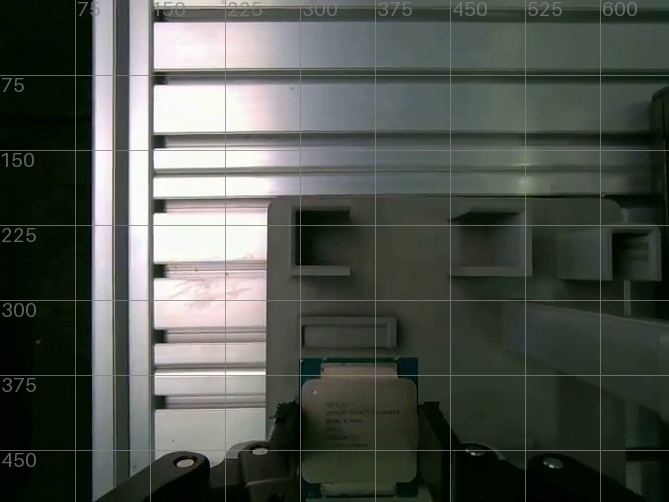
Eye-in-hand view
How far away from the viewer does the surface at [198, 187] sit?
0.255 m
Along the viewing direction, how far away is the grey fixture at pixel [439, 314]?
0.248 m
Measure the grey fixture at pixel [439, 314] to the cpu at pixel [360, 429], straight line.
0.115 m
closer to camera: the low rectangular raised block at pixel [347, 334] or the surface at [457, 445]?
the surface at [457, 445]
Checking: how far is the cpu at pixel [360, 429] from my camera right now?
0.150 m
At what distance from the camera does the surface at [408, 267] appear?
0.249 m
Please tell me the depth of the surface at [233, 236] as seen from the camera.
0.254 m
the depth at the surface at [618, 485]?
0.095 m
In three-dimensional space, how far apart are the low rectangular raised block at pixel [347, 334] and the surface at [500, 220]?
0.108 m
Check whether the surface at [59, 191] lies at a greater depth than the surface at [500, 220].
yes
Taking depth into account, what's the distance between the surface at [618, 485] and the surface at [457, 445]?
0.038 m
